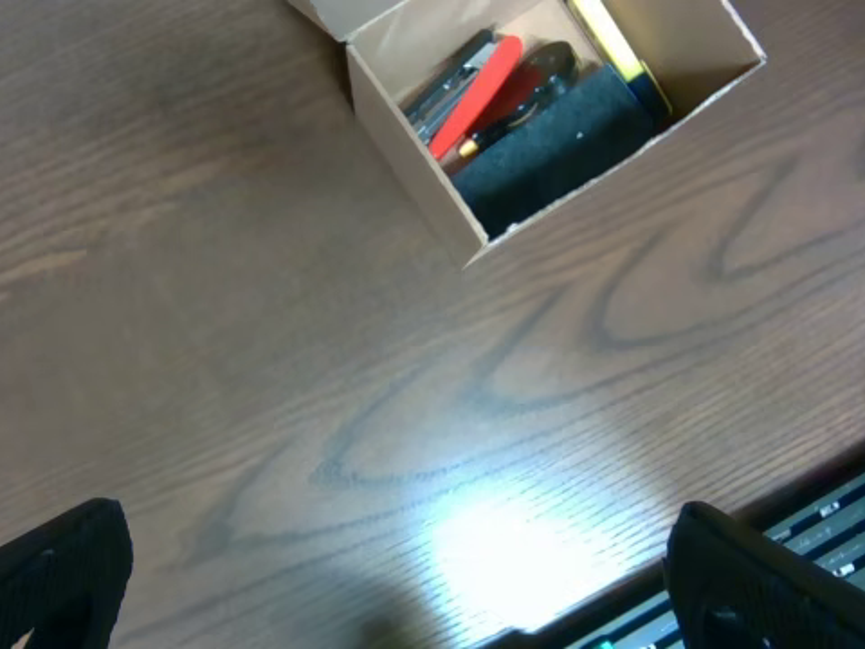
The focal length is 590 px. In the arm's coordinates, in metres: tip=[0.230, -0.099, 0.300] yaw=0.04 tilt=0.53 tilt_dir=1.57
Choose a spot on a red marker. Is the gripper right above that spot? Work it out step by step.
Red marker: at (507, 54)
Spot straight below the gripper: (380, 407)
Error right in the picture ≈ 0.082 m
Error up in the picture ≈ 0.240 m
Picture right, in the arm's axes = (cos(yaw), sin(yaw)) = (cos(0.04), sin(0.04)) = (0.999, 0.040)
Picture up, in the arm's axes = (-sin(yaw), cos(yaw)) = (-0.040, 0.999)
Move = error right * picture right + error up * picture up = 0.082 * (0.999, 0.040) + 0.240 * (-0.040, 0.999) = (0.072, 0.243) m
New position = tip + move = (0.230, -0.099) + (0.072, 0.243) = (0.302, 0.144) m
Length of the move = sqrt(0.072^2 + 0.243^2) = 0.253 m
Lined up (within 0.02 m)? 0.253 >= 0.02, so no
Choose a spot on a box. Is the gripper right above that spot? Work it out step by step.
Box: at (402, 35)
Spot straight below the gripper: (380, 407)
Error right in the picture ≈ 0.009 m
Error up in the picture ≈ 0.225 m
Picture right, in the arm's axes = (cos(yaw), sin(yaw)) = (cos(0.04), sin(0.04)) = (0.999, 0.040)
Picture up, in the arm's axes = (-sin(yaw), cos(yaw)) = (-0.040, 0.999)
Move = error right * picture right + error up * picture up = 0.009 * (0.999, 0.040) + 0.225 * (-0.040, 0.999) = (0.000, 0.225) m
New position = tip + move = (0.230, -0.099) + (0.000, 0.225) = (0.230, 0.126) m
Length of the move = sqrt(0.000^2 + 0.225^2) = 0.225 m
Lined up (within 0.02 m)? 0.225 >= 0.02, so no
